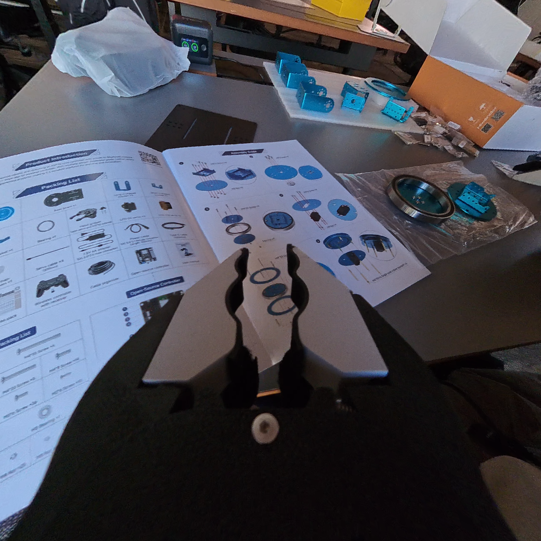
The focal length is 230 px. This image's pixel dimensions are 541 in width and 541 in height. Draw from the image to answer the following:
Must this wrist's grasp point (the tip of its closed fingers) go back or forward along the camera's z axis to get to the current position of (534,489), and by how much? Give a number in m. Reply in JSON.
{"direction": "forward", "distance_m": 0.048}

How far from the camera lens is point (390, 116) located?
504mm

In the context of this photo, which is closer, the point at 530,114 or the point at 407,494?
the point at 407,494

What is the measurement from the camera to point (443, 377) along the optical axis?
35.7 centimetres

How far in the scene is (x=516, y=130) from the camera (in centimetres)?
49.2

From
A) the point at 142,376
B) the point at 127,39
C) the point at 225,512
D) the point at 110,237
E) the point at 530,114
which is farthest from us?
the point at 530,114

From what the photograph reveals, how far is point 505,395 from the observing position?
0.981 ft

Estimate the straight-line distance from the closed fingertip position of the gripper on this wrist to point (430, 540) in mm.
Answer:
132

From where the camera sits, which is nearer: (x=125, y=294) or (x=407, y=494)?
(x=407, y=494)

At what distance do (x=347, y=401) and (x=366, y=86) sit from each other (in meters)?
0.73

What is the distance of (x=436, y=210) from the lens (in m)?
0.32

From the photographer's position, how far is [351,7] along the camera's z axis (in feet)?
3.88

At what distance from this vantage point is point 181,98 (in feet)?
1.26

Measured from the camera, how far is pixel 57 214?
0.19 m

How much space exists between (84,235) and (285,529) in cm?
22.1

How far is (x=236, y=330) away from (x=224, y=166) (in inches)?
10.70

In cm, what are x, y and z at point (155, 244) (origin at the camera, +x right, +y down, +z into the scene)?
(-9.7, -2.2, 19.2)

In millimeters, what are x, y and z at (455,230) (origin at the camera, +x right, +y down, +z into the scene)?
(256, -55, 314)

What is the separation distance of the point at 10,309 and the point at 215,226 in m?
0.16

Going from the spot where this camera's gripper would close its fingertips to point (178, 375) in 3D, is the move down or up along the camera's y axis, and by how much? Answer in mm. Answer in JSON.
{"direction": "down", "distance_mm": 44}

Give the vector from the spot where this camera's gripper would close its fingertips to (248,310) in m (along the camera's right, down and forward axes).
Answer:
(-0.018, 0.047, 0.037)

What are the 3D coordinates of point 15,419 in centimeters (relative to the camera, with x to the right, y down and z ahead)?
(-13.7, 8.0, 12.2)

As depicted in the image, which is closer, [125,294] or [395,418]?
[395,418]

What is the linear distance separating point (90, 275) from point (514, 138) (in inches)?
32.35

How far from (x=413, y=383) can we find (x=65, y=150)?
33.3 centimetres

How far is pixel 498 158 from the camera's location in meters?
0.49

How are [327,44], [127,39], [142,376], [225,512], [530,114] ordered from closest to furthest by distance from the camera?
[225,512], [142,376], [127,39], [530,114], [327,44]
